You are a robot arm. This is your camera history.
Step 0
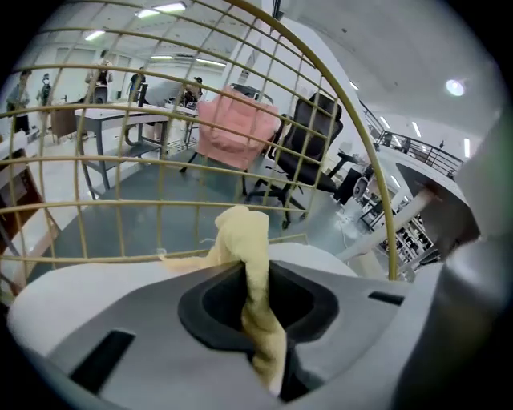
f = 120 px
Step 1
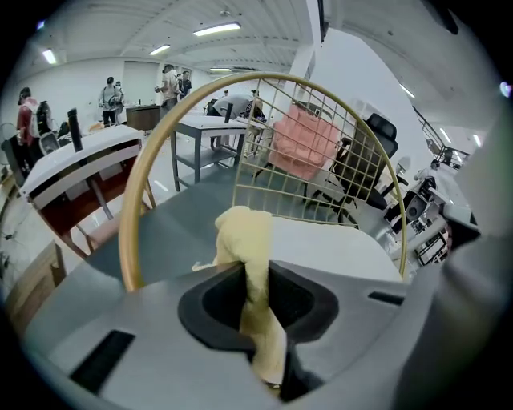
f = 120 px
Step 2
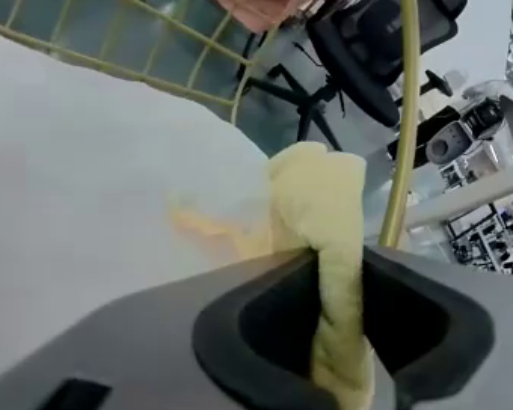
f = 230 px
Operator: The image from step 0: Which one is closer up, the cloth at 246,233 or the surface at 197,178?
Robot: cloth at 246,233
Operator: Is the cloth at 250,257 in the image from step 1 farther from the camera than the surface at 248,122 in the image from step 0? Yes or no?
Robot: No
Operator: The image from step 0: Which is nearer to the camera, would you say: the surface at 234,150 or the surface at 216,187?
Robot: surface at 234,150
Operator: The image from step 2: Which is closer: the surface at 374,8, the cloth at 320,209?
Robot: cloth at 320,209
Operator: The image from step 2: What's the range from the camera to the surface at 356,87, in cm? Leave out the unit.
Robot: 64.9
